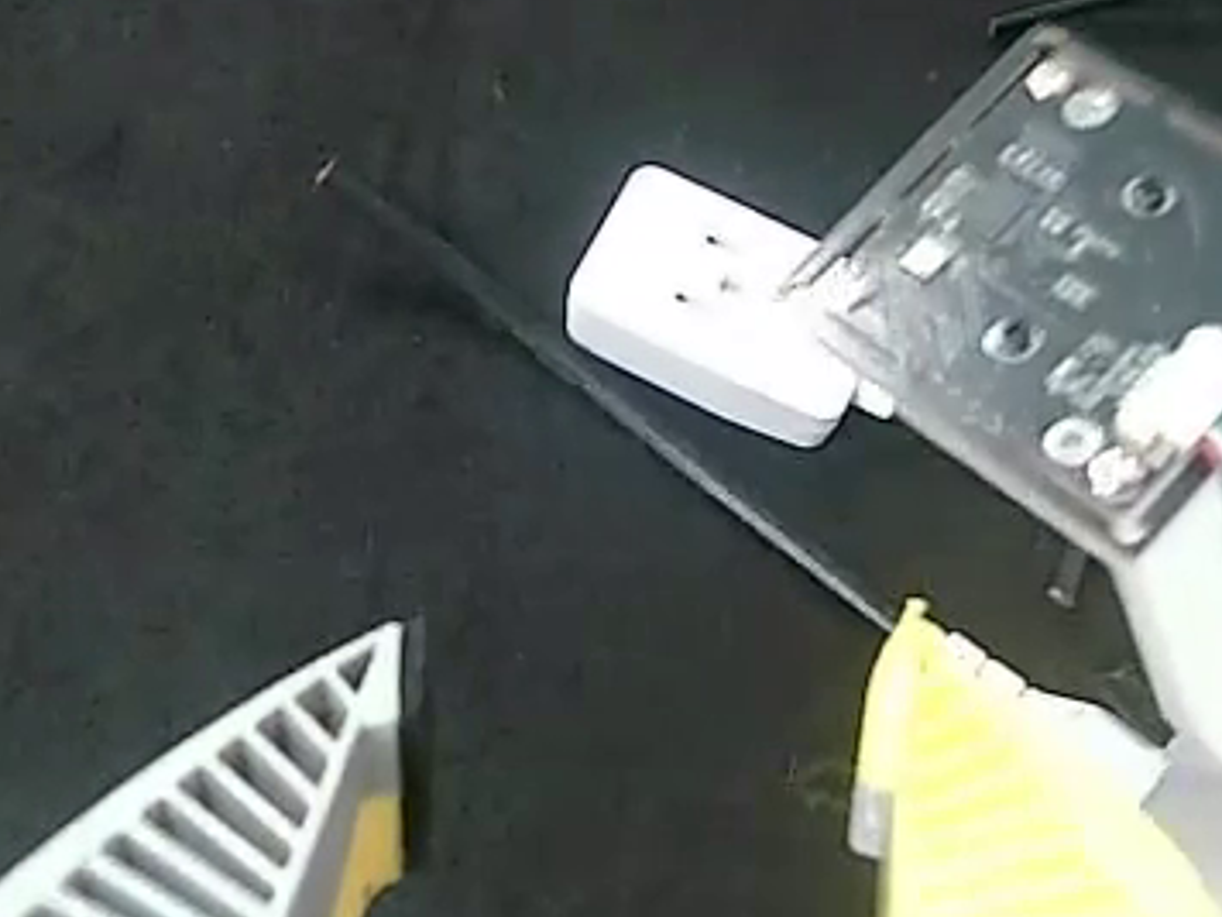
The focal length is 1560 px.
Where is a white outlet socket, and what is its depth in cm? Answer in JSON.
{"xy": [695, 293], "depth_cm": 25.4}
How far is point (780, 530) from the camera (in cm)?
25.9
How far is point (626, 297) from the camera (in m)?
0.256
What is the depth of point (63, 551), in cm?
26.0
